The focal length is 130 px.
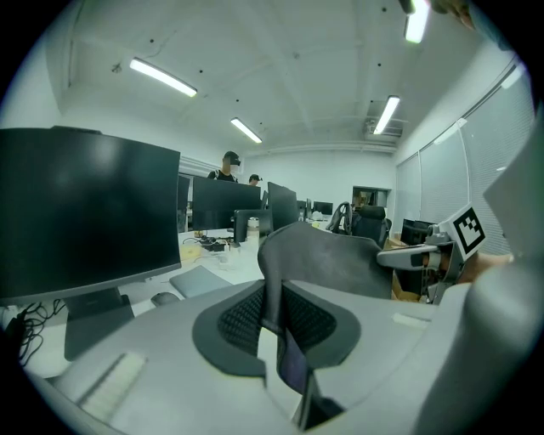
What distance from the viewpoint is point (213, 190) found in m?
0.866

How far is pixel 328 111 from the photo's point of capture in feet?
8.641

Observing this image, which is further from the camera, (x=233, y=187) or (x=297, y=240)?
(x=233, y=187)

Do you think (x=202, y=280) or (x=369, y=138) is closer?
(x=202, y=280)

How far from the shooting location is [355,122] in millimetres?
2780

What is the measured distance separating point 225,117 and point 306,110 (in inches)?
87.59

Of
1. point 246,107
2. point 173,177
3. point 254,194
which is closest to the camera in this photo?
point 173,177

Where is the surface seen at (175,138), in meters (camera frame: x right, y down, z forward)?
(-2.371, -1.958, 2.407)

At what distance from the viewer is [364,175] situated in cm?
320.9

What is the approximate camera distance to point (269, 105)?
2.656 meters

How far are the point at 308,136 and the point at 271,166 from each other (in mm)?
1624

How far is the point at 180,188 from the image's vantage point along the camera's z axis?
74.3 centimetres

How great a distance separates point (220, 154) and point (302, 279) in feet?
14.951

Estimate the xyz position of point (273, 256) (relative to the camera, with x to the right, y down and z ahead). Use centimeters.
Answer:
(0.2, 4.1, 13.0)

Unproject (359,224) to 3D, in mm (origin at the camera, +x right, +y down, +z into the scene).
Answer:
(1169, 99, 1500)

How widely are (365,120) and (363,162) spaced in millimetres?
1245

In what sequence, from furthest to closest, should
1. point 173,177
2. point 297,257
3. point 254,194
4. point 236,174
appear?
point 236,174 > point 254,194 > point 173,177 > point 297,257

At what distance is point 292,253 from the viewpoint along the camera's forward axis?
142 millimetres

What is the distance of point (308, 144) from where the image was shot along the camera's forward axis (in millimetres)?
3702

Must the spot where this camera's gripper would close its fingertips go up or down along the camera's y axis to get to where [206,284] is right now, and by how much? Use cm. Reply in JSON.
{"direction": "down", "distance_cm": 18.3}

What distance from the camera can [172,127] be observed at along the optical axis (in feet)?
7.456

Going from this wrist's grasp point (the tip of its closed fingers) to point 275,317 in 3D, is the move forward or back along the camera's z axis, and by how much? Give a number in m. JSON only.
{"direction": "back", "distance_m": 0.021}

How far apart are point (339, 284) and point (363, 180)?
4.213m

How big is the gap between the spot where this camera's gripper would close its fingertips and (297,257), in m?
0.039

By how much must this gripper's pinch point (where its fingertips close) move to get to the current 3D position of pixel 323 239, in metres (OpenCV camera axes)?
(0.066, -0.022, 0.064)

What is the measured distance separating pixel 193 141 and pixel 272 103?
230.6cm
